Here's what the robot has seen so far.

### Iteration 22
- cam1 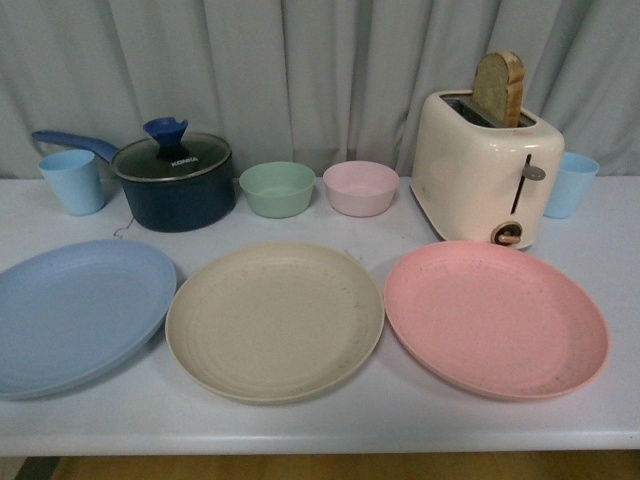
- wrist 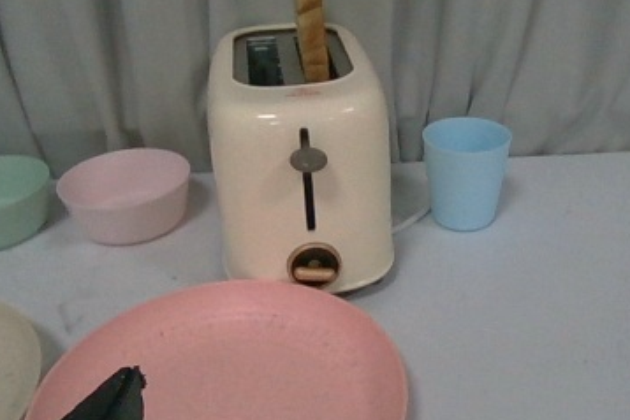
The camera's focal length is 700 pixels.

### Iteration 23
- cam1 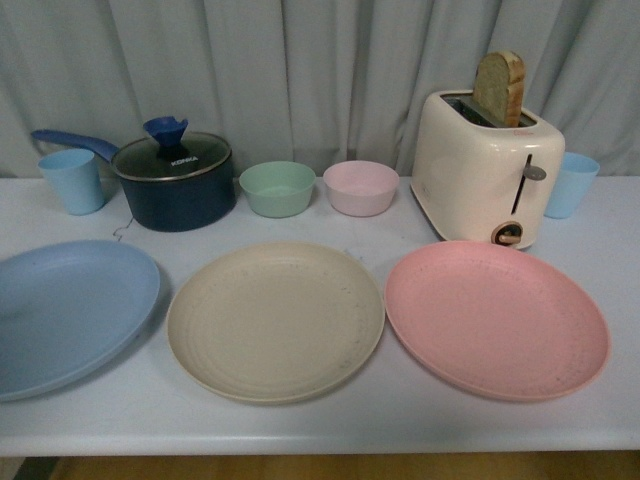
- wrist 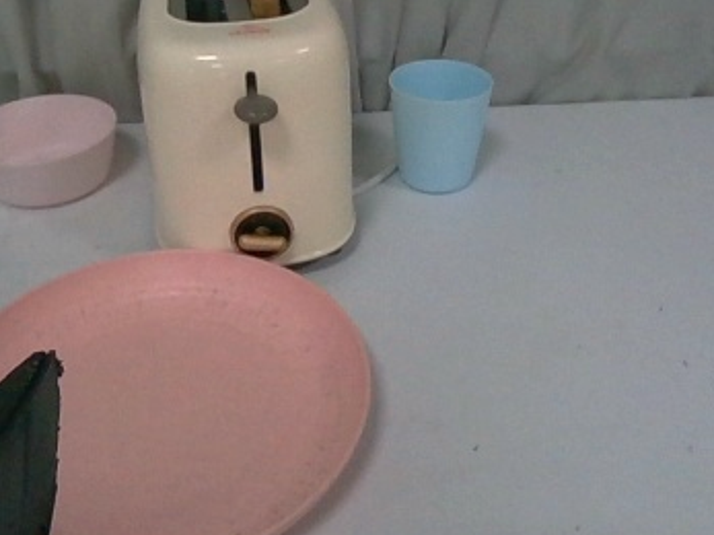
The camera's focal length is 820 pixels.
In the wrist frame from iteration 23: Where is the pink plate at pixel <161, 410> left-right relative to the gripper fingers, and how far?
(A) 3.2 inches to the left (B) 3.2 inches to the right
(A) 3.2 inches to the left

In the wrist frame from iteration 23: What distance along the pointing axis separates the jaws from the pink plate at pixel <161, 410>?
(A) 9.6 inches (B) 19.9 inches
(A) 9.6 inches

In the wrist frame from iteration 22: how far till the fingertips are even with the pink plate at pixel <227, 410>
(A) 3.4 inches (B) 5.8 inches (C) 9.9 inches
(C) 9.9 inches

